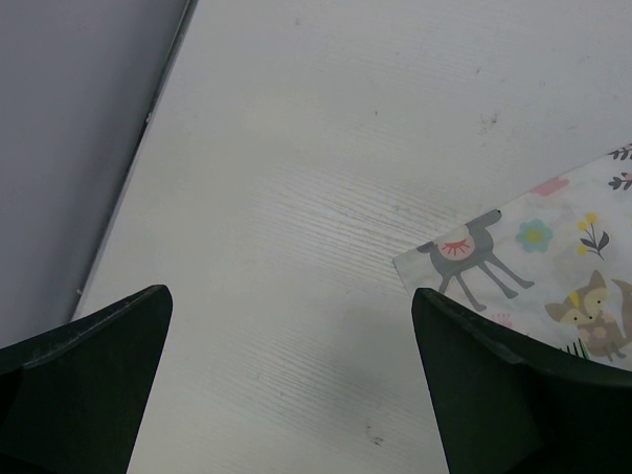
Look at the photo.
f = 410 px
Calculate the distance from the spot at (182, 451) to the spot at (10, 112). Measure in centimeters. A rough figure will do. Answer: Measured point to point, the spot at (182, 451) and the spot at (10, 112) are 30 centimeters apart.
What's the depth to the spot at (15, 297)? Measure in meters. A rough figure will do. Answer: Seen from the camera, the spot at (15, 297) lies at a depth of 0.34 meters.
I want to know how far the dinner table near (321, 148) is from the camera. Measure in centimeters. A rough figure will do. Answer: From the lens, the dinner table near (321, 148) is about 35 centimeters away.
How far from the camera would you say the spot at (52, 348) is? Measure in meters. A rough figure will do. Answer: The camera sees the spot at (52, 348) at a depth of 0.08 meters.
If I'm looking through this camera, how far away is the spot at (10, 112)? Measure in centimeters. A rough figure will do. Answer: In camera coordinates, the spot at (10, 112) has a depth of 29 centimeters.
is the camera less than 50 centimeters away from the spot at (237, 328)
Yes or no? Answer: yes
